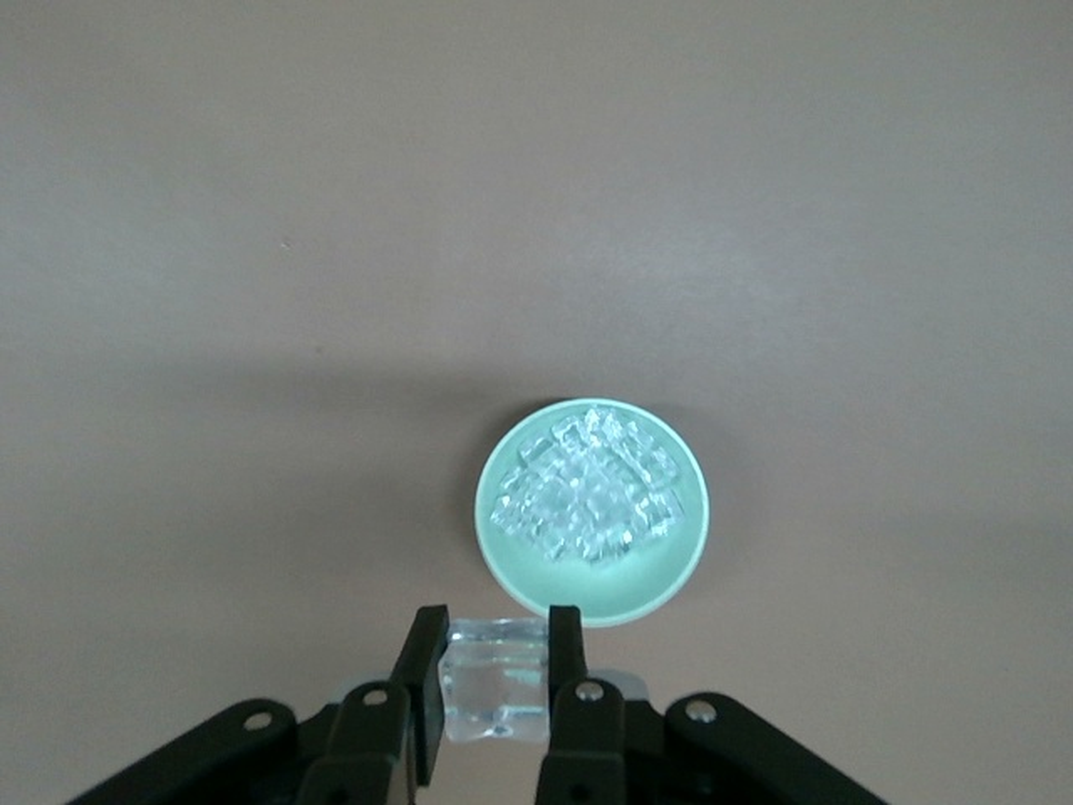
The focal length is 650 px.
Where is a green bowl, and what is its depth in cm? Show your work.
Location: (616, 594)
Endpoints: (478, 485), (705, 536)
Size in pixels = sqrt((705 - 478)^2 + (536 - 485)^2) = 233 px
Actual size: about 13.4 cm
Distance = focal length * actual size / size in pixels = 650 * 13.4 / 233 = 37.4 cm
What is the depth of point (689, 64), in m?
0.391
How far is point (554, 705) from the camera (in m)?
0.116
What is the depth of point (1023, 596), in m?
0.418
